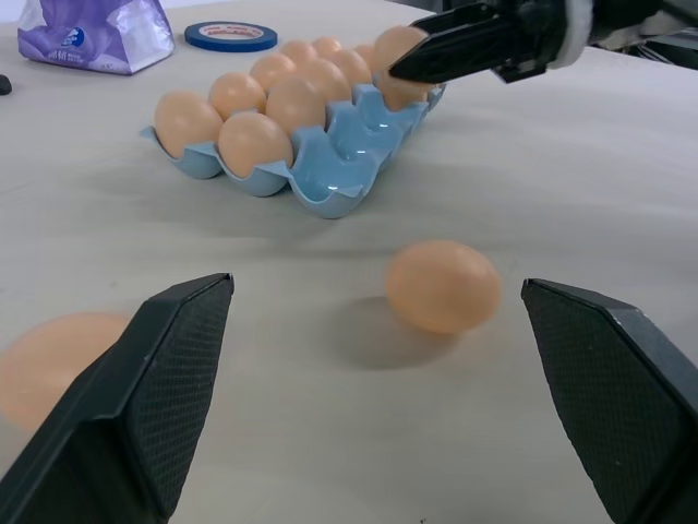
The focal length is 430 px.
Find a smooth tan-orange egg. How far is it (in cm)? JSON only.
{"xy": [253, 141], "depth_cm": 22.7}
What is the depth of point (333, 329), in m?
0.177
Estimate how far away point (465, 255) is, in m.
0.168
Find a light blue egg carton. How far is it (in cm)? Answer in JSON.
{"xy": [340, 161], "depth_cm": 24.8}
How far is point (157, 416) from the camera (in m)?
0.064
